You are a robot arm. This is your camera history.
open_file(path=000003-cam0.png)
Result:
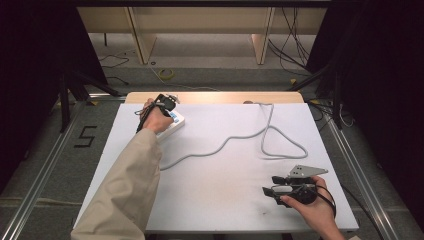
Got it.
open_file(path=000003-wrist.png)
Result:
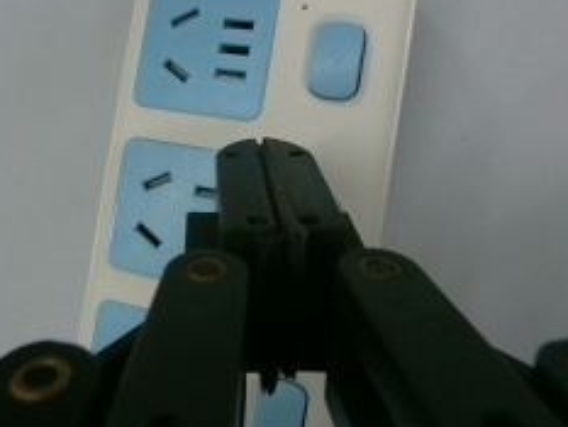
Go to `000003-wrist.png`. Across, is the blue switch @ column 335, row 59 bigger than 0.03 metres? no
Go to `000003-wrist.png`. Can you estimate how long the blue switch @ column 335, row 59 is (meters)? ~0.019 metres
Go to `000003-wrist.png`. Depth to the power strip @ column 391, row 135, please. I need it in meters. ~0.120 metres
